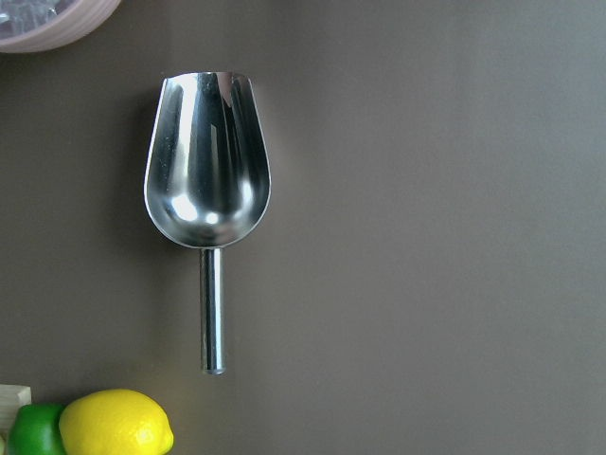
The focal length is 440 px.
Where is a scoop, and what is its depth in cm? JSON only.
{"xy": [206, 172], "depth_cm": 36.1}
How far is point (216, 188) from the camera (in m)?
0.362
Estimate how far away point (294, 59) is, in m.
0.367
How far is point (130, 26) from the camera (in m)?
0.366
